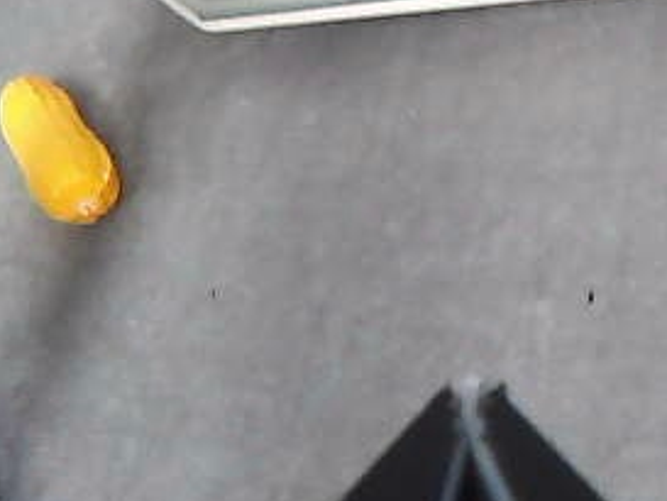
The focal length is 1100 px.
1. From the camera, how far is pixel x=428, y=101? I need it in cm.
approx. 55.2 centimeters
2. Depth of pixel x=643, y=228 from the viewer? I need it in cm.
approx. 45.6 centimeters
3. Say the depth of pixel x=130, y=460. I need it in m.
approx. 0.582 meters
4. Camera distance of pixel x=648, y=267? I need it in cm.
approx. 44.8 centimeters
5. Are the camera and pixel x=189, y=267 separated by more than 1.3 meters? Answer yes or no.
no
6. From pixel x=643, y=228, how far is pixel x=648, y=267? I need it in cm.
approx. 1.8 centimeters
